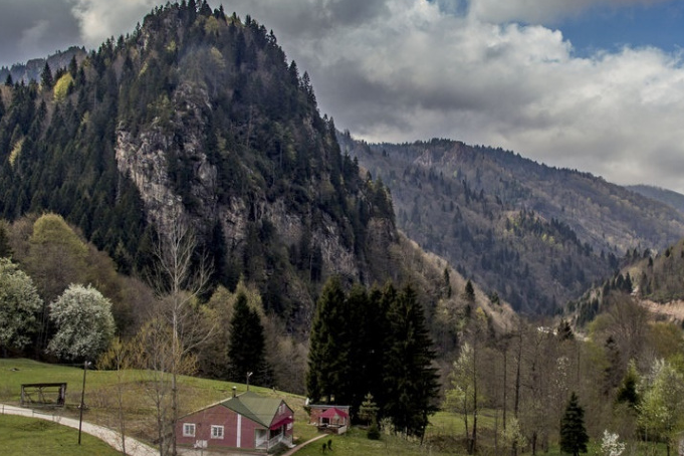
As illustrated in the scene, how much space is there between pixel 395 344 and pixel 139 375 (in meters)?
27.9

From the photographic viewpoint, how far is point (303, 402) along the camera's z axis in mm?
74842

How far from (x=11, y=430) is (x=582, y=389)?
5535 cm

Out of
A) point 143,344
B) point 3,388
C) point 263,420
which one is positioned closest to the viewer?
point 263,420

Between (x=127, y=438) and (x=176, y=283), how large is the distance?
900 inches

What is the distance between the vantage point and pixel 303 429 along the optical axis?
61303 millimetres

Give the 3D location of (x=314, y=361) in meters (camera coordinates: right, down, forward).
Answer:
(-2.67, 13.89, 69.48)

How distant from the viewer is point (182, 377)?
249 ft

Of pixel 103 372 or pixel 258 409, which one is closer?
pixel 258 409

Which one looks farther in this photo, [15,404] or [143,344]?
[143,344]

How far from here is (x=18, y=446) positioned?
4414 centimetres

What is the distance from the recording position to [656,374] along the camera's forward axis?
243ft

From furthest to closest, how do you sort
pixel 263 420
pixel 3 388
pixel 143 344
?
pixel 143 344
pixel 3 388
pixel 263 420

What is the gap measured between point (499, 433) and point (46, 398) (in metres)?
44.4

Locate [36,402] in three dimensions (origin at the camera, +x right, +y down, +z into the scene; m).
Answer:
(-25.42, 14.78, 58.49)

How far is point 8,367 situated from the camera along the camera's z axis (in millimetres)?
76695

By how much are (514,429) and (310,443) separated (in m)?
19.0

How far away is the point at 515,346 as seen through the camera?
75.6 meters

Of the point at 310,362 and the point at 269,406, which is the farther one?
the point at 310,362

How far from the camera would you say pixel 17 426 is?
1928 inches

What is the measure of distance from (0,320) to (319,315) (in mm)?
39050

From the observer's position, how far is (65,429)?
1954 inches

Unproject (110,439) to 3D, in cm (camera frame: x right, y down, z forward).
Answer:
(-1617, 1504, 4859)
